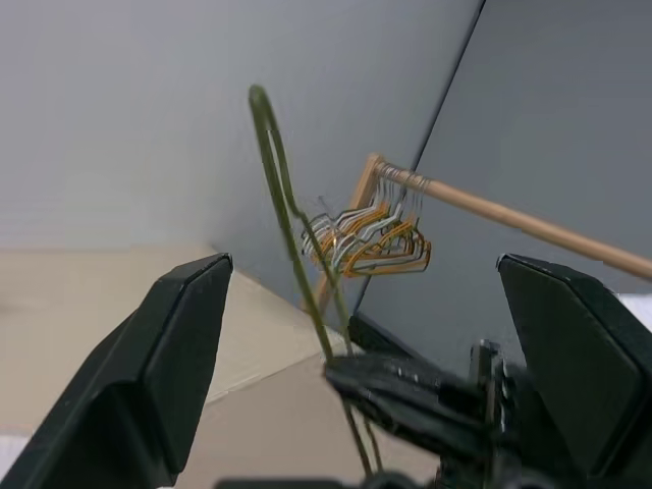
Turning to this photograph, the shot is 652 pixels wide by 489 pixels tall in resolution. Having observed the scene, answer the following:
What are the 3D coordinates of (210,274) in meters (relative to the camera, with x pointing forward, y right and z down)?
(0.088, -0.025, 0.006)

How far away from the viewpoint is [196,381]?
3.08 inches

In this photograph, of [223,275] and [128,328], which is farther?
[223,275]

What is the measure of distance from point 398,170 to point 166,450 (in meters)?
0.682

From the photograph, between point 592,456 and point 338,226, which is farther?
point 338,226

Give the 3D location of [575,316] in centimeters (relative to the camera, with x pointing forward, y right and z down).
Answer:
(7.5, 4.7, 1.3)

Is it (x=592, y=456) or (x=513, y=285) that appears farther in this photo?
(x=513, y=285)

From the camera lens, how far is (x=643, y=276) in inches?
21.91

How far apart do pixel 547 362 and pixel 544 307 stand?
0.012 metres

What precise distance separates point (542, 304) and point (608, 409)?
0.026 metres

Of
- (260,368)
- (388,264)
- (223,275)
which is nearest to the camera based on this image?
(223,275)

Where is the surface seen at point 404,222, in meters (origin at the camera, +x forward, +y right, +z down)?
(0.717, 0.142, -0.041)

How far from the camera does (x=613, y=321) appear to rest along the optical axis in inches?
2.69

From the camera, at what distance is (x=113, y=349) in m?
0.064

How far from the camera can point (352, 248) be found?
65.8cm

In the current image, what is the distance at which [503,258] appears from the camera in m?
0.106

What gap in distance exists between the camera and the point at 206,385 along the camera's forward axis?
0.085 m

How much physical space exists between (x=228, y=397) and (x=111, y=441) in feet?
1.398

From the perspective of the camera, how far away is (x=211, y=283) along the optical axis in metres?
0.089

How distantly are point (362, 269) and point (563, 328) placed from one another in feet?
1.884

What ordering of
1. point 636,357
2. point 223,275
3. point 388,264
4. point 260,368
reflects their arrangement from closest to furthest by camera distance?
point 636,357, point 223,275, point 260,368, point 388,264

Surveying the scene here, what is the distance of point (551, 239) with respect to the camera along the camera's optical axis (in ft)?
1.984

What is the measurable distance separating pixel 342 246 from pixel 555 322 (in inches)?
22.32
